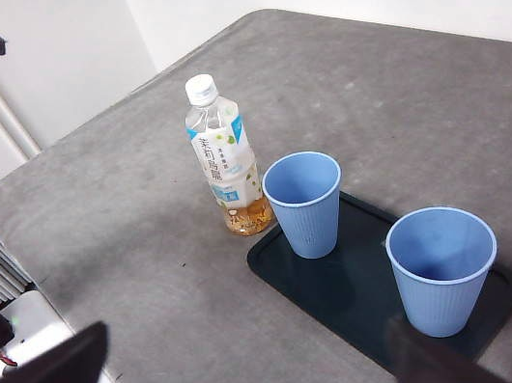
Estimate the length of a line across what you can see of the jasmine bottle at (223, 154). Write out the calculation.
Real size ≈ 5.9 cm
Edge pixels: (201, 162), (250, 146)
Size in the image = √((250 - 201)² + (162 - 146)²) = 52 px
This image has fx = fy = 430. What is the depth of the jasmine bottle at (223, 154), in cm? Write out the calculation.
Distance = focal length · real size / size in the image = 430 · 5.9 / 52 = 48.8 cm
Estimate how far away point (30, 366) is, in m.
0.094
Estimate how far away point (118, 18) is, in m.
1.299
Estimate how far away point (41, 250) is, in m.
0.661
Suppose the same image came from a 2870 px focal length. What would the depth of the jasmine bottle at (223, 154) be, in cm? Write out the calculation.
Distance = focal length · real size / size in the image = 2870 · 5.9 / 52 = 325.6 cm
